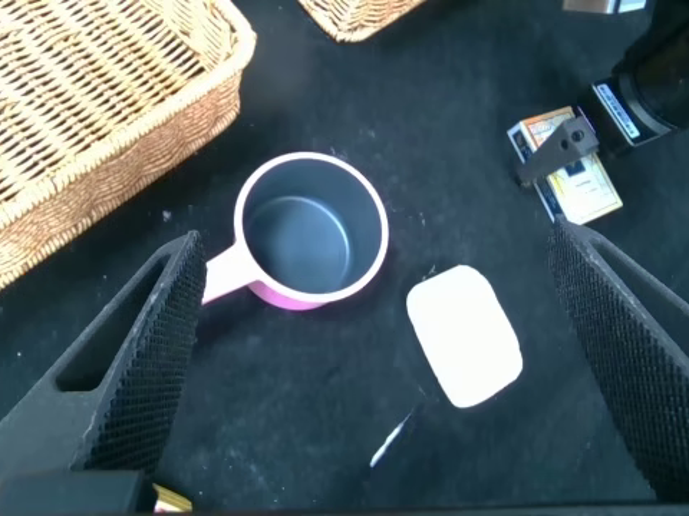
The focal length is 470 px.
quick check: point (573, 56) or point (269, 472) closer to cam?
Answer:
Point (269, 472).
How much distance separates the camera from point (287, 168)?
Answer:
10.7 inches.
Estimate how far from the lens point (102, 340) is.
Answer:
3.1 inches.
